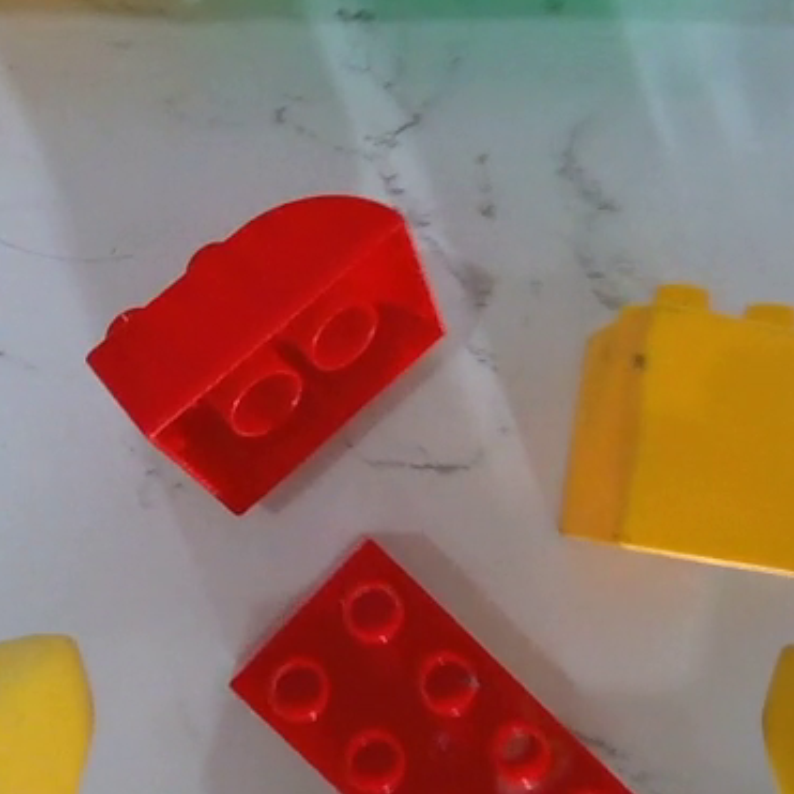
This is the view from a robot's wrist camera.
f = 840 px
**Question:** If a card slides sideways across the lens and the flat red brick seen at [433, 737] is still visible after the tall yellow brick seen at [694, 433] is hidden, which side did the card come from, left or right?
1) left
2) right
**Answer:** 2

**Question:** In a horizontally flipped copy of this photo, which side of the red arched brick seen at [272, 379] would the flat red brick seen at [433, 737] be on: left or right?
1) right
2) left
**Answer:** 2

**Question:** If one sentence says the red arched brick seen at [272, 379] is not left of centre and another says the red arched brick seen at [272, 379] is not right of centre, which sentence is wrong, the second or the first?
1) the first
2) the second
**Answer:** 1

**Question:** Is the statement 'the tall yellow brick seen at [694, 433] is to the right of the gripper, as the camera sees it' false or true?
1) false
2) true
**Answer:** 2

